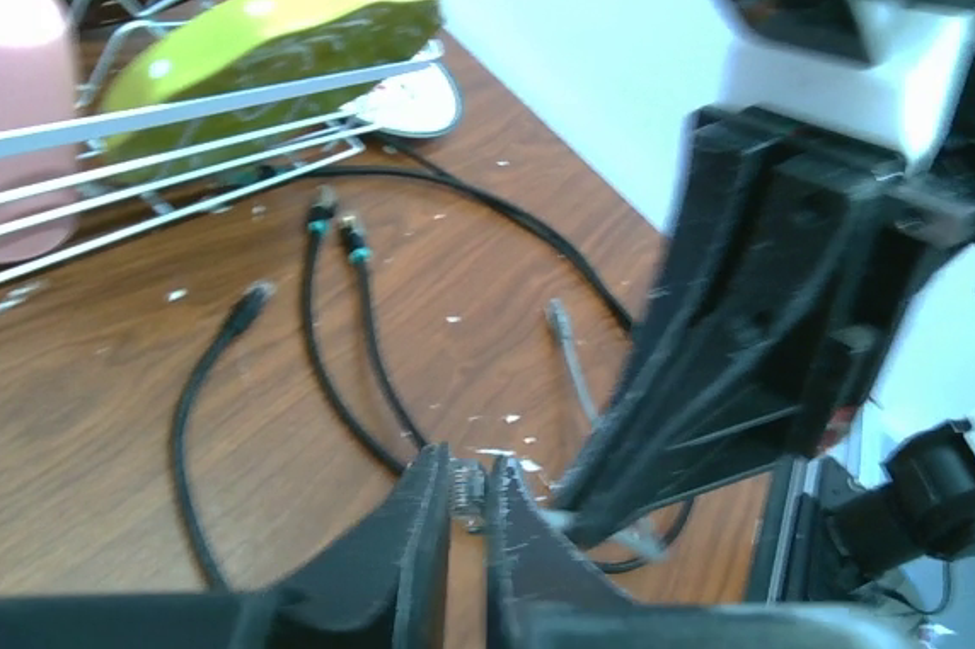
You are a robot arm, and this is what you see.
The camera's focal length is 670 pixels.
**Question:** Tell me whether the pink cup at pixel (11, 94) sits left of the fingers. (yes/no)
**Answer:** yes

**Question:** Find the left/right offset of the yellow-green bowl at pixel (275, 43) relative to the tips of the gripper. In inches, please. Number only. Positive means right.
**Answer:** -3.4

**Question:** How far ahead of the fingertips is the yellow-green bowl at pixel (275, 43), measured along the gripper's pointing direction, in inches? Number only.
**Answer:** 7.8

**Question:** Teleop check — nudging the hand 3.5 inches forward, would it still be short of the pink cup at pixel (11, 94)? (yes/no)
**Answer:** yes

